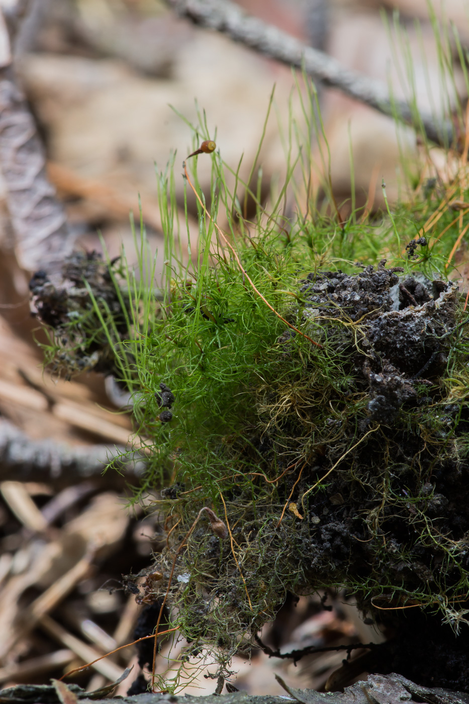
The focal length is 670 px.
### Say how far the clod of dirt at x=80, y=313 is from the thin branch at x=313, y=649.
5.1 cm

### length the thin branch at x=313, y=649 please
1.4 cm

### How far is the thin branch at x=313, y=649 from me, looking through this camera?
8.1 cm

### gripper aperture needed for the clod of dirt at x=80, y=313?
1.2 cm

